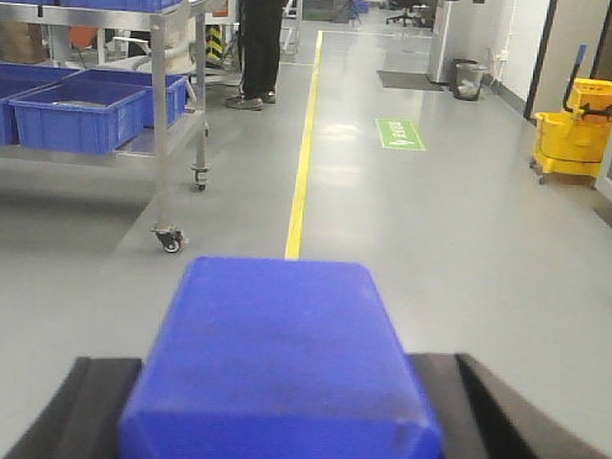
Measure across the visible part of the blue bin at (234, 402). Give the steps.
Actual span ≈ 3.8 cm
Endpoints: (128, 402), (427, 402)
Span in the image = 427 - 128 = 299 px
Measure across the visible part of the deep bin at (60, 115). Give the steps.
Actual span ≈ 45.0 cm
Endpoints: (15, 113), (143, 121)
Span in the image = √((143 - 15)² + (121 - 113)²) = 128 px
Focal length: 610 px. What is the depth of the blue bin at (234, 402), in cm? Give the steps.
Distance from the camera = focal length · actual span / span in the image = 610 · 3.8 / 299 = 7.8 cm
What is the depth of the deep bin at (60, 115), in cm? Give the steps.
Distance from the camera = focal length · actual span / span in the image = 610 · 45.0 / 128 = 214.5 cm
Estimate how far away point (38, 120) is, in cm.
201.4
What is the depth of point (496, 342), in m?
1.814
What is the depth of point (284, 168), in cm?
303.0
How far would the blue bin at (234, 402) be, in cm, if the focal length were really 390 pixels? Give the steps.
Distance from the camera = focal length · actual span / span in the image = 390 · 3.8 / 299 = 5.0 cm
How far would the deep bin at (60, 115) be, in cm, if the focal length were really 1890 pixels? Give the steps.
Distance from the camera = focal length · actual span / span in the image = 1890 · 45.0 / 128 = 664.5 cm
